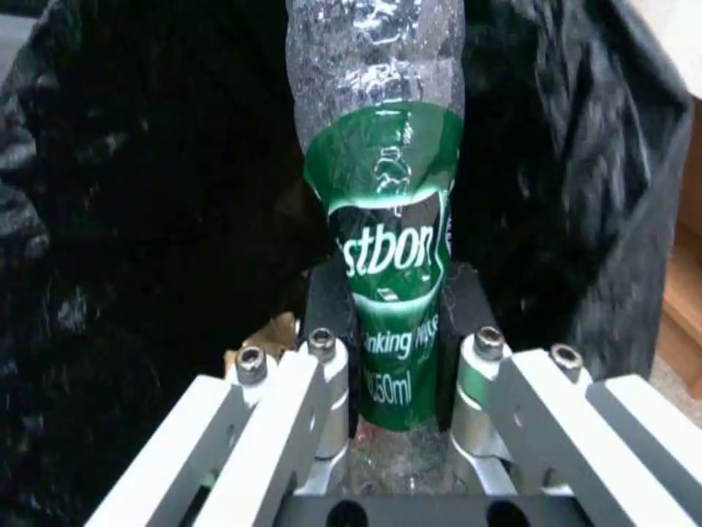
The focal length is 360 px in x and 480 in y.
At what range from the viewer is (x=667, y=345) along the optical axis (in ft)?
1.92

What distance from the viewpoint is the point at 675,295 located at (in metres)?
0.59

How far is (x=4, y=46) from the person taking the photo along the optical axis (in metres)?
0.41

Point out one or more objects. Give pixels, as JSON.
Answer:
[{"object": "bottle", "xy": [384, 241]}, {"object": "black bag", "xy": [146, 182]}]
